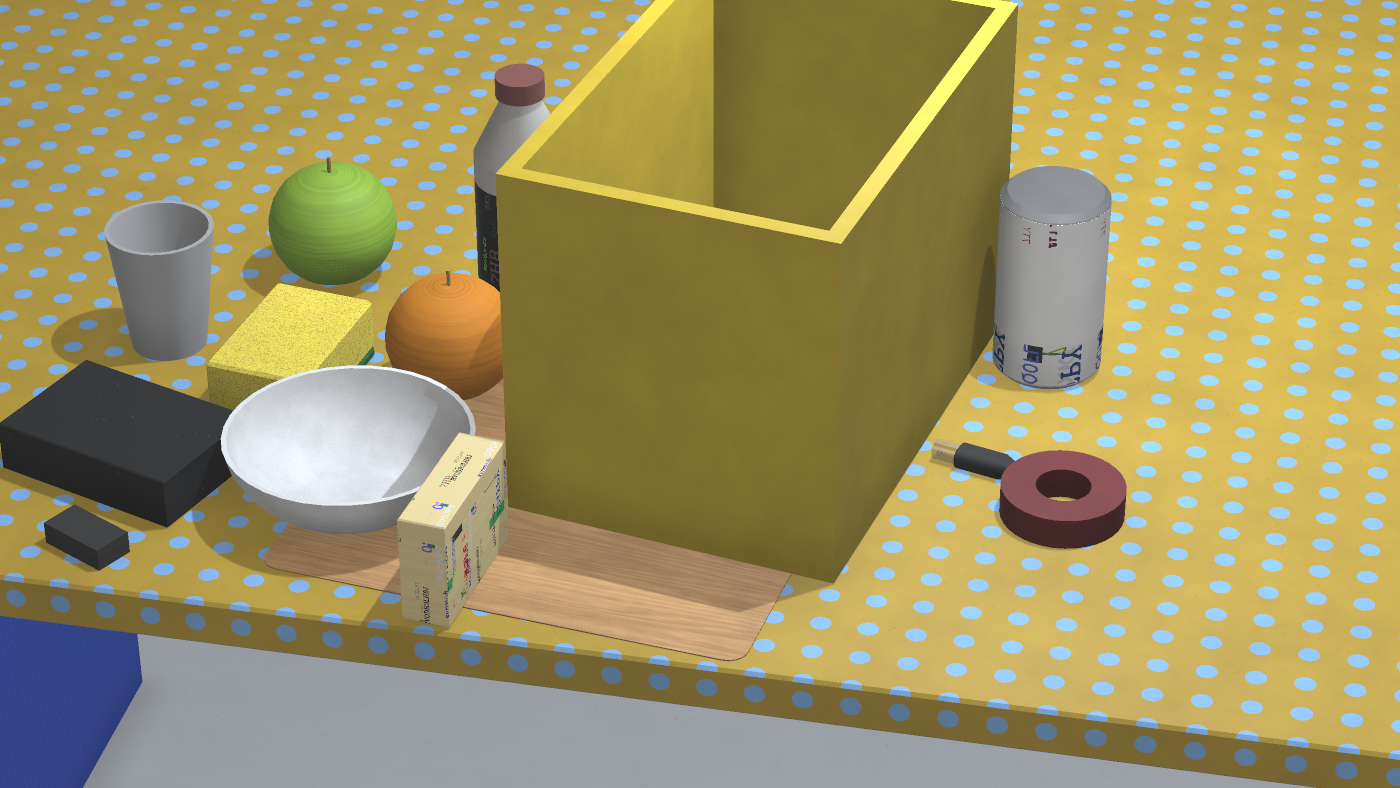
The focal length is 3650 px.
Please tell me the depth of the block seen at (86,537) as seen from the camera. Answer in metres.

2.05 m

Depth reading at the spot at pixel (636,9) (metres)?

2.63 m

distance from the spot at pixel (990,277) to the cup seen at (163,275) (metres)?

0.50 m

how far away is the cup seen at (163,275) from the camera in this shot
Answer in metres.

2.19 m

